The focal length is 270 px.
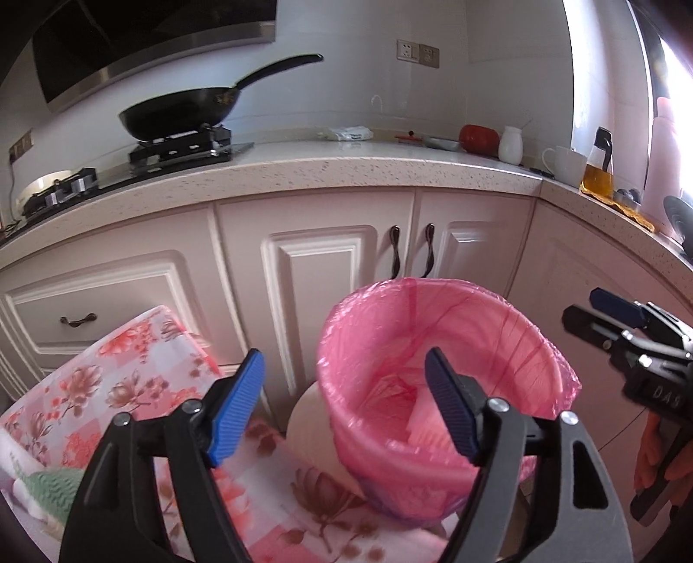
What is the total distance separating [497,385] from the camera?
0.285 meters

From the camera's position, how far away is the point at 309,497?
16.8 cm

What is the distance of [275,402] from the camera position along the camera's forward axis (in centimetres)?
58.4

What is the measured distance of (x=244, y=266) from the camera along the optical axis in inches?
14.96

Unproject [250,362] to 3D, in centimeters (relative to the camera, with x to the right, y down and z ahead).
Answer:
(-3.8, 3.1, 10.1)

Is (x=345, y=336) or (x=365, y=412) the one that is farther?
(x=365, y=412)

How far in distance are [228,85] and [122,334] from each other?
0.777m

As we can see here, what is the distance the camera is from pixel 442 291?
309 millimetres

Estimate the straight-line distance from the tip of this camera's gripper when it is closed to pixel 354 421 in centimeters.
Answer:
6.2

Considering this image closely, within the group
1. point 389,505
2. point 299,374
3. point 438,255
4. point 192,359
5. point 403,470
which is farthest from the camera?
point 299,374

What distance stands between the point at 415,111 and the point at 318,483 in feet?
3.456

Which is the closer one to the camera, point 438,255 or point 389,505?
point 389,505

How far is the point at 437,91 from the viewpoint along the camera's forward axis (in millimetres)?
766

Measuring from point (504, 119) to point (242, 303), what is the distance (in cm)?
95.2

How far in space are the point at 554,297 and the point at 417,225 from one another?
341 millimetres

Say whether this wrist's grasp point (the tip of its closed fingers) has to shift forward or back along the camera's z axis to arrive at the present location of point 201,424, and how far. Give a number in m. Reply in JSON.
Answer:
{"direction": "back", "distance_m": 0.063}

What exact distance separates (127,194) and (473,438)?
0.405m

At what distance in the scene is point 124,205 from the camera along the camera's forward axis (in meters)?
0.252

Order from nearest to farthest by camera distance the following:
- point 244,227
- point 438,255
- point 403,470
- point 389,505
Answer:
point 403,470 < point 389,505 < point 244,227 < point 438,255

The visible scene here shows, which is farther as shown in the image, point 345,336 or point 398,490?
point 345,336

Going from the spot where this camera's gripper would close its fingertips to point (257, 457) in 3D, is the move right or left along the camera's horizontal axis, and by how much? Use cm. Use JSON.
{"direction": "left", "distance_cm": 7.8}

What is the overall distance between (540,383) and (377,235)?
30.8 cm

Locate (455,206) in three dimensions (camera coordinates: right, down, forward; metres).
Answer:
(0.185, -0.131, 0.406)

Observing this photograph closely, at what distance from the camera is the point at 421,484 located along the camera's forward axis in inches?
5.21

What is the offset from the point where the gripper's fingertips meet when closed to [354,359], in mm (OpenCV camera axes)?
(11, 53, 180)

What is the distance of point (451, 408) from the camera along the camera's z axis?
83 mm

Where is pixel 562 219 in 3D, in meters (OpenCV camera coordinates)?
(0.415, -0.125, 0.372)
